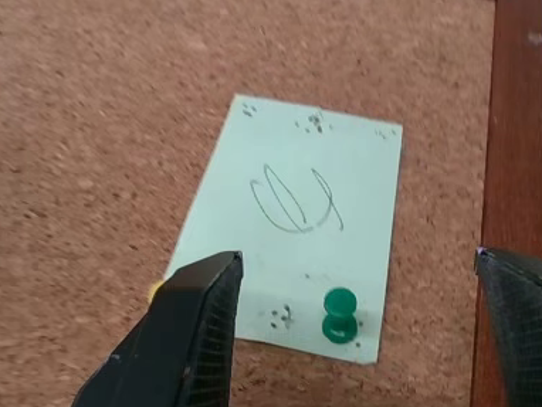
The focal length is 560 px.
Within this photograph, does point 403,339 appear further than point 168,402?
Yes

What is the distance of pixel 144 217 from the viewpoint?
5.57 inches

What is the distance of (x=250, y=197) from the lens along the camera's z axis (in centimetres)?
14.6

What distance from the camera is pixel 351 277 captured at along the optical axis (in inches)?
5.16

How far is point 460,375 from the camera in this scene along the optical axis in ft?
0.382

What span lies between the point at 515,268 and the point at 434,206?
54mm

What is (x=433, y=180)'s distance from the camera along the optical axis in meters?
0.151

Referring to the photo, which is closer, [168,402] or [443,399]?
[168,402]

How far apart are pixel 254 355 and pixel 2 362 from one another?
5.2cm

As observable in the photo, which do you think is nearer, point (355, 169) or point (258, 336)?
point (258, 336)

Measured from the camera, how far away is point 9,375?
11.6 cm

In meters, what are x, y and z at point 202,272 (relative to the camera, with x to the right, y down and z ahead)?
(-0.012, 0.012, 0.099)

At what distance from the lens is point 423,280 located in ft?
0.430

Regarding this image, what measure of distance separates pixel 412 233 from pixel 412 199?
0.011m

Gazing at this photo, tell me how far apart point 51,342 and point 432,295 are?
3.35 inches

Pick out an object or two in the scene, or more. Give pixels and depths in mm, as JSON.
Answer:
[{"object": "green pin", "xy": [341, 309], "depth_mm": 120}, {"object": "green note", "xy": [298, 223], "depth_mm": 141}]

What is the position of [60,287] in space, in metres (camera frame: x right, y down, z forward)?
(-0.048, 0.019, 0.129)

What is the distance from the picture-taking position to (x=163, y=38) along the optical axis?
0.187m
